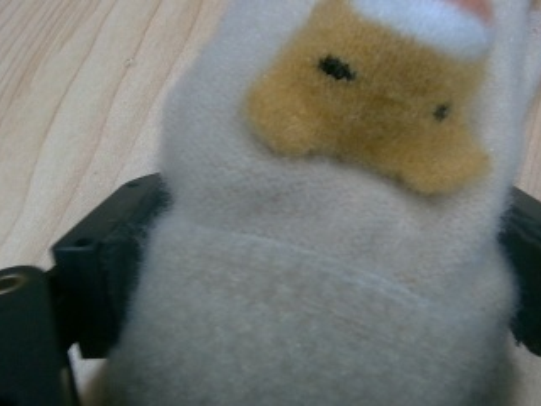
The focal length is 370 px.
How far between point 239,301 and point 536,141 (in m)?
0.106

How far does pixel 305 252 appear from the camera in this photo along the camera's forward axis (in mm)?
67

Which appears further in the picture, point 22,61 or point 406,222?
point 22,61

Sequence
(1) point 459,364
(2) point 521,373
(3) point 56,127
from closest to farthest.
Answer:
1. (1) point 459,364
2. (2) point 521,373
3. (3) point 56,127

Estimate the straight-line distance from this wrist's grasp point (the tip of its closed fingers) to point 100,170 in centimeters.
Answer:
6.1

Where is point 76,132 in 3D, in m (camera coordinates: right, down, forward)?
(-0.060, -0.022, 0.117)

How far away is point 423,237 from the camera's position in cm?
6.6

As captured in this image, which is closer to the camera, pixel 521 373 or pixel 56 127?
pixel 521 373

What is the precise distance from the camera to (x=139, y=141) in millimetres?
115

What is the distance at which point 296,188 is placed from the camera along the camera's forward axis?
0.068m

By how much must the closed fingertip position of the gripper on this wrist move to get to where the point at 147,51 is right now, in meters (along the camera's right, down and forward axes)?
(-0.052, -0.047, 0.020)

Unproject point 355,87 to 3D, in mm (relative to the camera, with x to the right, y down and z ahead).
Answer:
(15, -21, 65)

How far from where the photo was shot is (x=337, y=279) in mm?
65

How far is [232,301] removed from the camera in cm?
6.7

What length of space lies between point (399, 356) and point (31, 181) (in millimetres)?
110

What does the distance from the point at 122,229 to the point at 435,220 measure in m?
0.062

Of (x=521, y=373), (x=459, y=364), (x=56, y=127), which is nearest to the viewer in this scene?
(x=459, y=364)

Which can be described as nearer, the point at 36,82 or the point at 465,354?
the point at 465,354

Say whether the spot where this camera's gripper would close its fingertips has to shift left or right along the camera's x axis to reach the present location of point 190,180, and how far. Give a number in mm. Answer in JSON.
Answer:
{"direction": "left", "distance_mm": 26}

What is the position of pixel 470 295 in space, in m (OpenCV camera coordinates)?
(0.039, 0.018, 0.068)

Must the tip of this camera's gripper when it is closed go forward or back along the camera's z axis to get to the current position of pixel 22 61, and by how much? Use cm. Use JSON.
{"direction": "forward", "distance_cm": 2.0}

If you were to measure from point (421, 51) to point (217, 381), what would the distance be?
0.066m

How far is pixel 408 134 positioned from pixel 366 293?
30mm

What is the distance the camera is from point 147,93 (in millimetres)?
121

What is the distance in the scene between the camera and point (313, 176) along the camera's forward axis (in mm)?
68

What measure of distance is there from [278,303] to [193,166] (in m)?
0.031

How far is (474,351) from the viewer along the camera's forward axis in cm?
6.6
